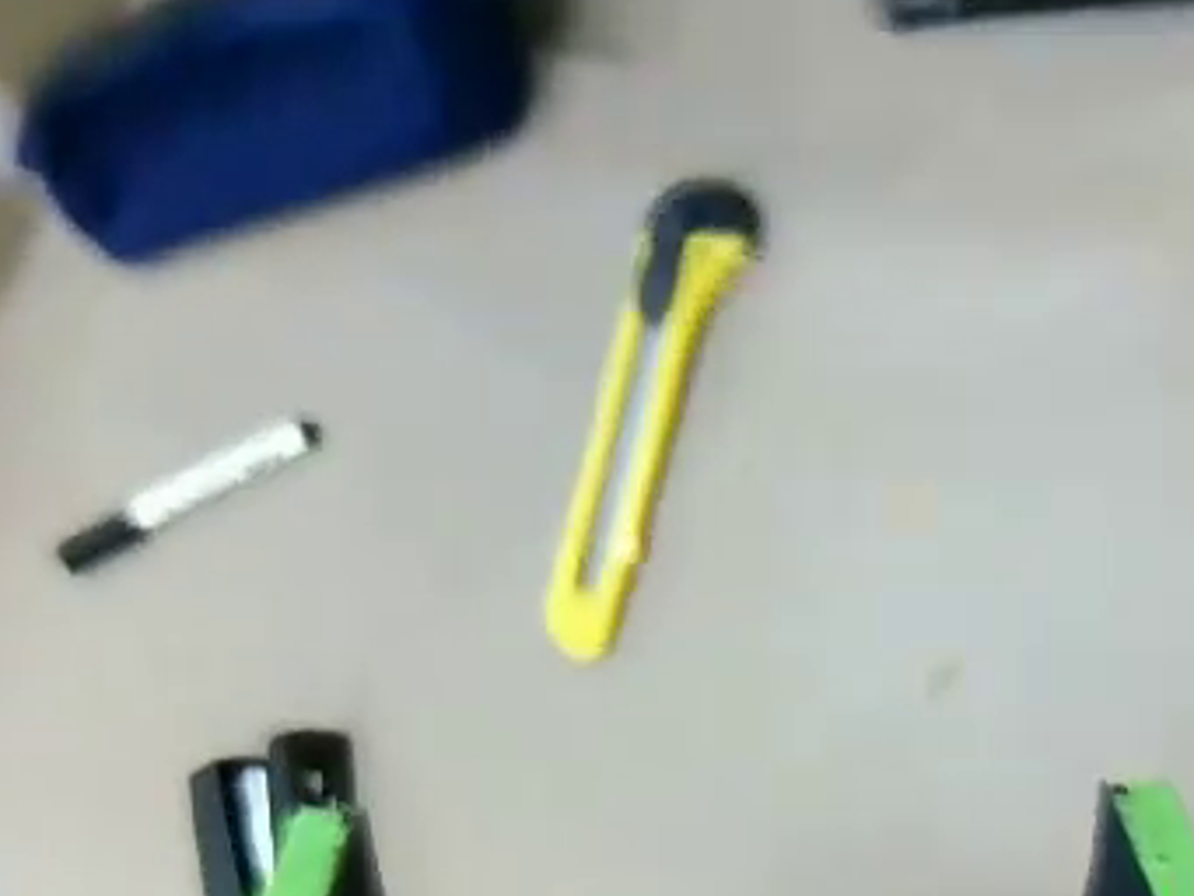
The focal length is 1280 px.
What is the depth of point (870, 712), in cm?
34.2
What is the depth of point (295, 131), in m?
0.425
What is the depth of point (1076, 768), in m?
0.316
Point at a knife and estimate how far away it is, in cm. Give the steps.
Position in the image: (642, 421)
Endpoints: (553, 641), (722, 181)
Apparent span = √((722 - 553)² + (641 - 181)²) = 490 px
Actual span ≈ 14.8 cm
Distance from the camera = focal length × actual span / apparent span = 1280 × 14.8 / 490 = 38.7 cm
